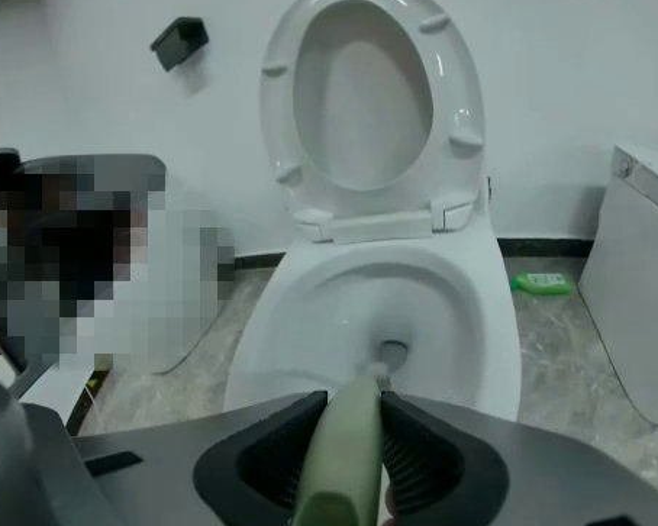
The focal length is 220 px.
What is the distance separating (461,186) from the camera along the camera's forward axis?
28.8cm

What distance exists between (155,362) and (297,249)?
847mm

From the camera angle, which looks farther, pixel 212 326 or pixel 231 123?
pixel 212 326

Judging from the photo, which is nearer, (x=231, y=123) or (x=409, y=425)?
(x=409, y=425)

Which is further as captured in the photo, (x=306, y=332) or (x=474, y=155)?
(x=306, y=332)

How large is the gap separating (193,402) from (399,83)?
3.481 feet

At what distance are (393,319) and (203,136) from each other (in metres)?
0.949

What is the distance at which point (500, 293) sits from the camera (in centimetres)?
21.3

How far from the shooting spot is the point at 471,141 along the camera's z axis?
0.247 m

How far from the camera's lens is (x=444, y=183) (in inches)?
11.75

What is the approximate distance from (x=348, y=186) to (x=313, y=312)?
219 millimetres

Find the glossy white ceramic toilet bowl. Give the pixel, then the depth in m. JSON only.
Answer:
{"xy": [471, 309], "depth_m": 0.234}

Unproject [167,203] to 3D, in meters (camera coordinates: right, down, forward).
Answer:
(-0.629, -0.239, 0.760)

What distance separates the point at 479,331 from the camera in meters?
0.202

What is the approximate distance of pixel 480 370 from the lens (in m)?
0.164

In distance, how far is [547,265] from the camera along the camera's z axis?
0.596m

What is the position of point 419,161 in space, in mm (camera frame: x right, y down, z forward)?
(125, -147, 284)

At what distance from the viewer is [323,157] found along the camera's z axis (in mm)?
362

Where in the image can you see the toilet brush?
(331, 491)
